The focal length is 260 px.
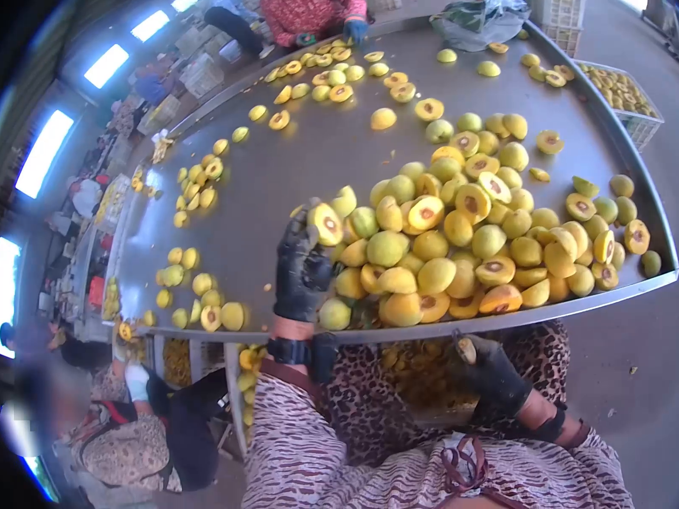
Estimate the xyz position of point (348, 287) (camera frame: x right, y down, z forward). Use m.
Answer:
(0.016, 0.057, 0.456)

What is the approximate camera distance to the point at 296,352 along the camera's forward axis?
1.118 ft

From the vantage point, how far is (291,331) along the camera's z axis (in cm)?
35.1

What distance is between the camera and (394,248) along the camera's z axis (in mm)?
424

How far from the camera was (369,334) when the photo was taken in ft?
1.337

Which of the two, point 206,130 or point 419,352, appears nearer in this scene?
point 419,352

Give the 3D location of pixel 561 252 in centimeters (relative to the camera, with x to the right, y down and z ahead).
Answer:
(32.9, -0.7, 28.4)

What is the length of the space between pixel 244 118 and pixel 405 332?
945mm

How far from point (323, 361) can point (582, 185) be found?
0.549 m

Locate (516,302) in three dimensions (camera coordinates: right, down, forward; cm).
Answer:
(25.4, 6.9, 30.8)

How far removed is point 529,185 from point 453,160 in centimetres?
17.2

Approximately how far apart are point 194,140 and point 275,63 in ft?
1.661

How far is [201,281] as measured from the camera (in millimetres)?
641

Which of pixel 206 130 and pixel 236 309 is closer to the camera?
pixel 236 309

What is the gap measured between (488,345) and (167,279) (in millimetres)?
871

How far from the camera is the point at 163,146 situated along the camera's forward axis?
1176 mm

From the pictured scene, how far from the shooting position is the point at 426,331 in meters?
0.375

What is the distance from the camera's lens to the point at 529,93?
1.481 ft

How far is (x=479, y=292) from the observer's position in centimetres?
37.9

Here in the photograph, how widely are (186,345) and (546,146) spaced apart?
131.1 centimetres
